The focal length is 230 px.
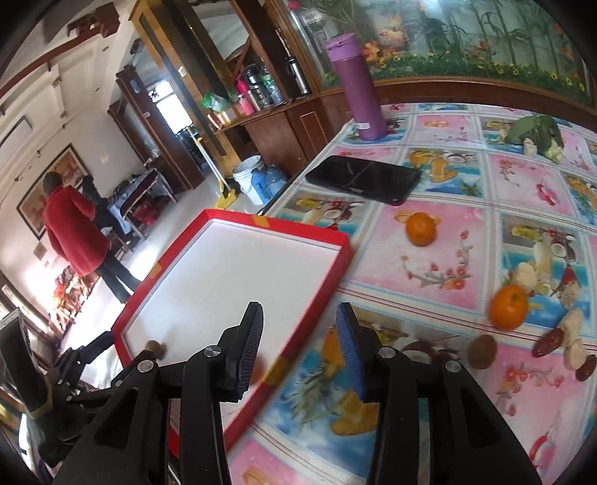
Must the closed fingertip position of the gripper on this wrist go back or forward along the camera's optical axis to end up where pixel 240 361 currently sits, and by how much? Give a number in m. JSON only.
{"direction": "back", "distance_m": 0.054}

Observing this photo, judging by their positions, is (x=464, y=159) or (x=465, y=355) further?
(x=464, y=159)

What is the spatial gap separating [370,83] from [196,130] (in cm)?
220.6

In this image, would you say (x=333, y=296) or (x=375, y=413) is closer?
(x=375, y=413)

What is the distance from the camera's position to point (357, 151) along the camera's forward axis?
391 mm

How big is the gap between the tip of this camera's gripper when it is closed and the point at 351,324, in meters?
0.04

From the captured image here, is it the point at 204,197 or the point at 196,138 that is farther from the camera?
the point at 204,197

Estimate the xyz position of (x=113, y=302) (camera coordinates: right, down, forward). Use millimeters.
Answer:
(-2263, 658, 2105)

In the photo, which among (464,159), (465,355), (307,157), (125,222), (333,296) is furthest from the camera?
(125,222)

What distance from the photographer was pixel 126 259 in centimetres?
285.3

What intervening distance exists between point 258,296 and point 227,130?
2.01 metres

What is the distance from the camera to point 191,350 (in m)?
0.21

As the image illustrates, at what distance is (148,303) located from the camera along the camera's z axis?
0.969ft

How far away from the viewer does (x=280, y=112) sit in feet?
4.09

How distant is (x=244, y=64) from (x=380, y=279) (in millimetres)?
2094

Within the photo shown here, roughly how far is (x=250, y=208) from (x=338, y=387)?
6.585 feet

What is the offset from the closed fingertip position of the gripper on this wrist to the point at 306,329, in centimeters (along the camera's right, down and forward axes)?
(0.7, 3.1, 5.3)

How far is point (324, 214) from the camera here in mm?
301

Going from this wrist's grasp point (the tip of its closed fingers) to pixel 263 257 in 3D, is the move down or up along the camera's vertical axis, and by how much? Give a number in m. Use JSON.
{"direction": "up", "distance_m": 0.026}

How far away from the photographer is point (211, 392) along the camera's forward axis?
57 millimetres

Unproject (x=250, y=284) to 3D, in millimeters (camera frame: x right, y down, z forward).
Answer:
(-52, 40, 249)

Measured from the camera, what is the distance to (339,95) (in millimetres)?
1112

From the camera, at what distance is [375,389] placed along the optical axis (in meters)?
0.06

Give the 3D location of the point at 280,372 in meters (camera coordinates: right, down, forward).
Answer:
(-0.013, 0.097, 0.162)

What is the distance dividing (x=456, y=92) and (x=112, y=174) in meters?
5.33

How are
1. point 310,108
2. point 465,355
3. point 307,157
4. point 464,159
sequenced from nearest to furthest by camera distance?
point 465,355 → point 464,159 → point 310,108 → point 307,157

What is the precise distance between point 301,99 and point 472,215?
4.627 ft
